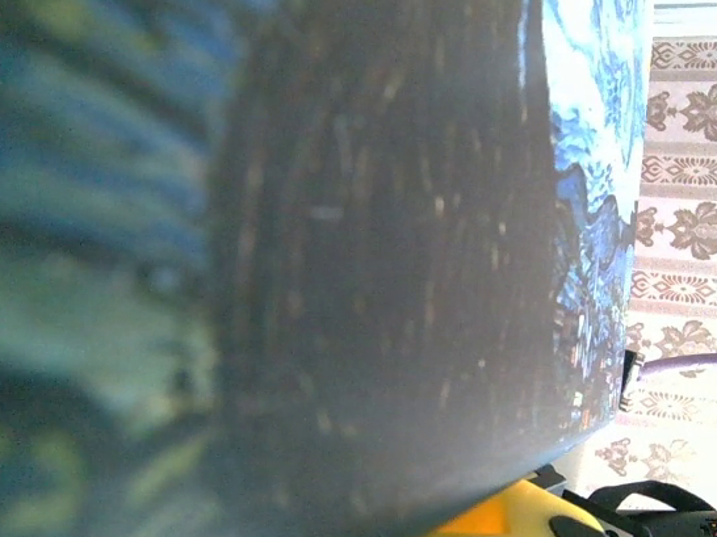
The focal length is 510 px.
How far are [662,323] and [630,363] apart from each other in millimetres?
487

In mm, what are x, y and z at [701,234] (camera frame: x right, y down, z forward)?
(409, -41, 596)

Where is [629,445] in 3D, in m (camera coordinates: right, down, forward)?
(0.330, 0.216, 0.609)

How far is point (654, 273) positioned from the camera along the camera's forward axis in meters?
0.61

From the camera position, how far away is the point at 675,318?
0.60 m

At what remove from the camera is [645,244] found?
0.61 m

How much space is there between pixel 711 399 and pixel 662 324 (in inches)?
3.97

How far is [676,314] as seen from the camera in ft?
1.97

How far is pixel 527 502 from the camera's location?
0.217 feet

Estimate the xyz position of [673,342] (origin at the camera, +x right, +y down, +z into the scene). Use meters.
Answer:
(0.377, 0.088, 0.600)

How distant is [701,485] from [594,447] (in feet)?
0.40

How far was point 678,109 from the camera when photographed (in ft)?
2.00

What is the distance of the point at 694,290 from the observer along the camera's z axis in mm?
596

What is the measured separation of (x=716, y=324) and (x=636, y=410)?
0.14m

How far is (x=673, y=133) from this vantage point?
23.97 inches

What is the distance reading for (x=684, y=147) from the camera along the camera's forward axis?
60.4cm
